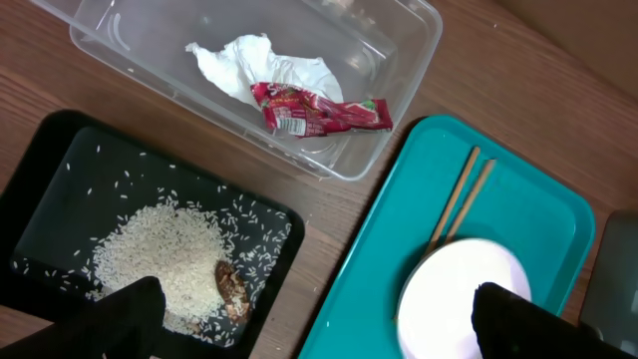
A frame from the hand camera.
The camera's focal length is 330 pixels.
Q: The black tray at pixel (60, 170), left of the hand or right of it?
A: left
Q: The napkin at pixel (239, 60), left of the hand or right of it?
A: left
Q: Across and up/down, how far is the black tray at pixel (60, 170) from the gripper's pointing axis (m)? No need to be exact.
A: 0.27 left, 0.06 down
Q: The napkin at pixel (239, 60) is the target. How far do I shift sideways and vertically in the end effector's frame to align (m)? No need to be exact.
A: 0.08 left, 0.04 up
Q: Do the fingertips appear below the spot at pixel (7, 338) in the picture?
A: no
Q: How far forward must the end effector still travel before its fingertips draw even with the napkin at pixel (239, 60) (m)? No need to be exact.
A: 0.27
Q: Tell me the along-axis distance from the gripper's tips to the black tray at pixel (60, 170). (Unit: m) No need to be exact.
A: 0.23
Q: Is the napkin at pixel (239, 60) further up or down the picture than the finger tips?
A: up
